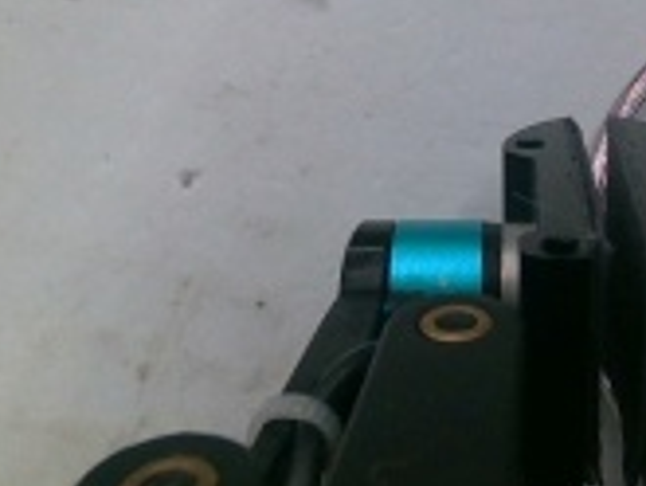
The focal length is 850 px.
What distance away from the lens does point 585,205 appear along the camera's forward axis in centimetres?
8.3

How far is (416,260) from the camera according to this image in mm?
85

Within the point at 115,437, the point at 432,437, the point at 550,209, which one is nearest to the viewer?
the point at 432,437

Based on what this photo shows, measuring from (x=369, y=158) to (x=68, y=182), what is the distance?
43mm

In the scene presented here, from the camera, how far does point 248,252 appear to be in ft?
0.393

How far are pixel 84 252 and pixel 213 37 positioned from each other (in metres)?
0.036

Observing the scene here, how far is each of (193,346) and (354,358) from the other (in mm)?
42

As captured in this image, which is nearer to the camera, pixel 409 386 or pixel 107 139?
pixel 409 386

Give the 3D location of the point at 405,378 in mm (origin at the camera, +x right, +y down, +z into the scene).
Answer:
(7, 11, 68)

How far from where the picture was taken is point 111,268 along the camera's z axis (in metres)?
0.124

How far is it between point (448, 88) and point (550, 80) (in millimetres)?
15

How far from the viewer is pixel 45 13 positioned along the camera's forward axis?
140 millimetres

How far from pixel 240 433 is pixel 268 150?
3.8cm

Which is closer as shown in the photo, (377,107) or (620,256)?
(620,256)

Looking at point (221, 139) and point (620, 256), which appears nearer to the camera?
point (620, 256)

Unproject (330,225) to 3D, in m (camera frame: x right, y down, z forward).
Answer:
(0.002, -0.002, 0.118)

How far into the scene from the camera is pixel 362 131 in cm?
12.1

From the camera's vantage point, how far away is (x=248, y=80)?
0.419 ft

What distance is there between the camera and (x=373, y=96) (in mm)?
122

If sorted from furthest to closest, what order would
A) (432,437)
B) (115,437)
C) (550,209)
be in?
(115,437), (550,209), (432,437)

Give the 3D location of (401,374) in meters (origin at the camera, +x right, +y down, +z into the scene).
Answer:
(0.006, 0.010, 0.068)

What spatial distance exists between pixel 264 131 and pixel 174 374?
0.035 metres

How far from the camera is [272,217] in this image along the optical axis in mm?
120
